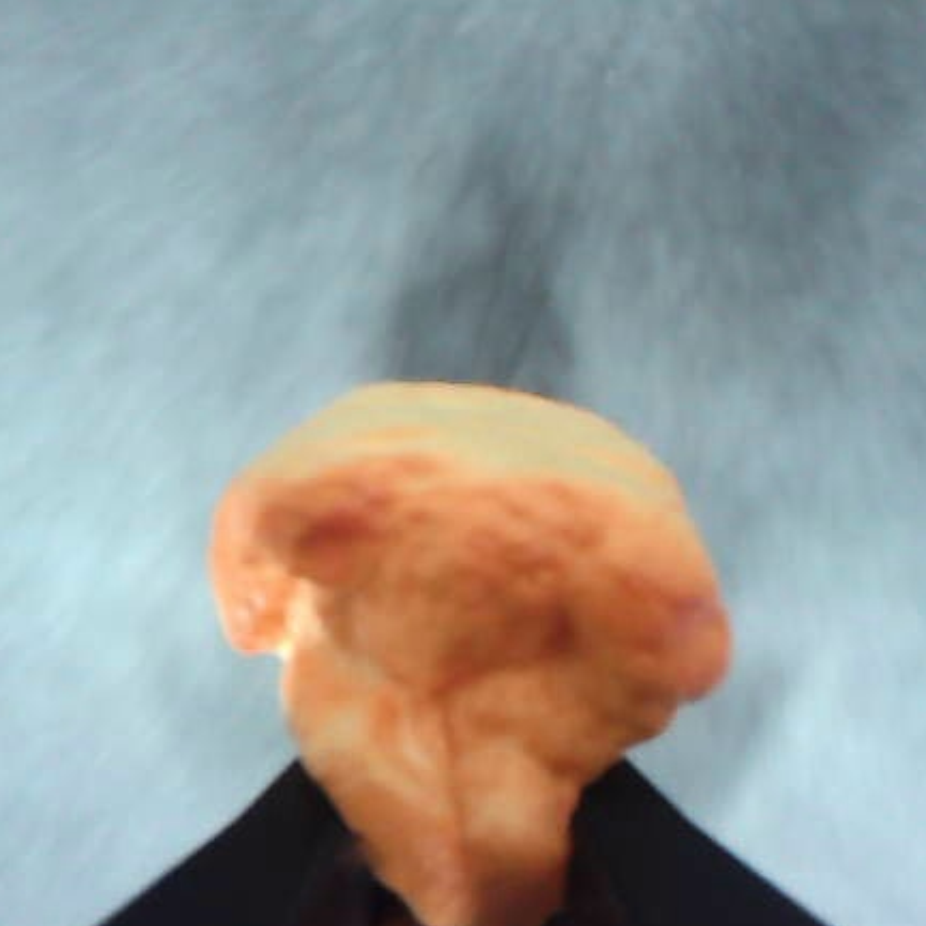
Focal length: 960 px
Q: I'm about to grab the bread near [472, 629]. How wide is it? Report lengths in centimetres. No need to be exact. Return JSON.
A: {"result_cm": 4}
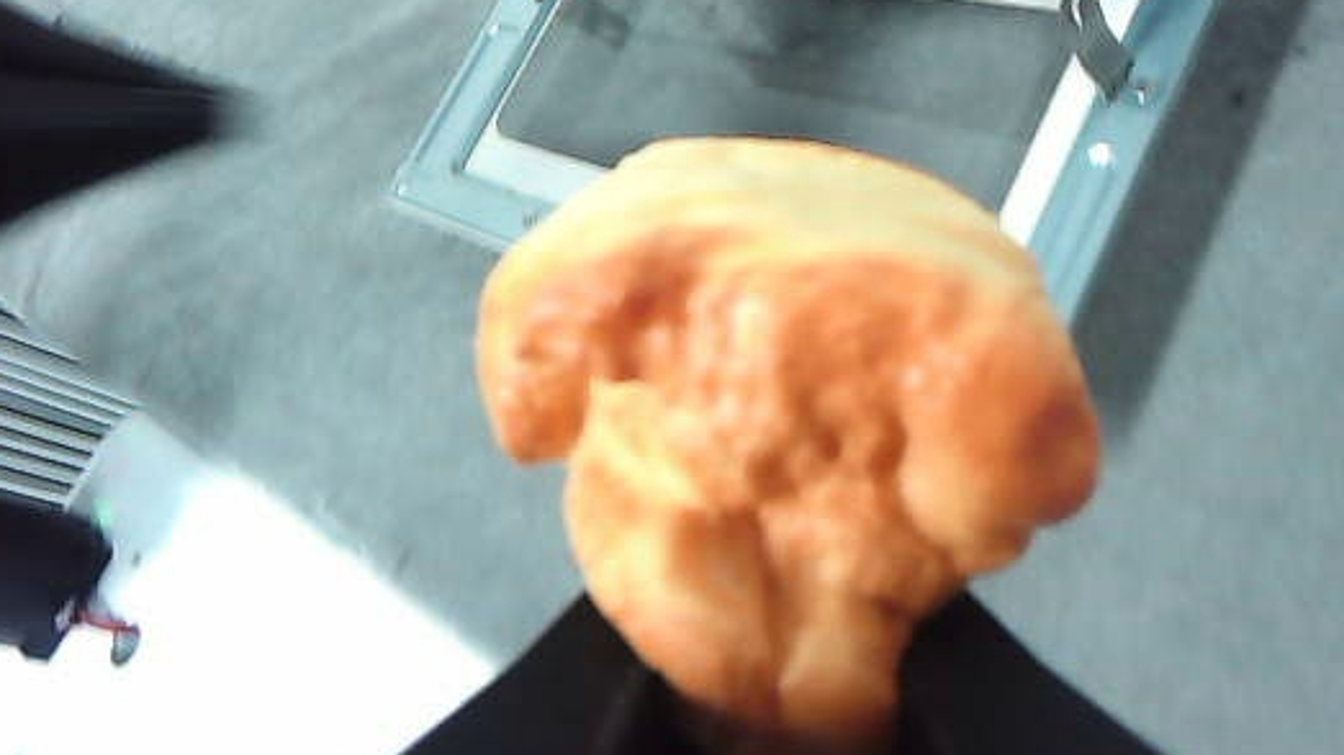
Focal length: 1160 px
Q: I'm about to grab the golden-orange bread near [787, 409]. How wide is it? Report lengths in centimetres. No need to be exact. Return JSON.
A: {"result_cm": 4}
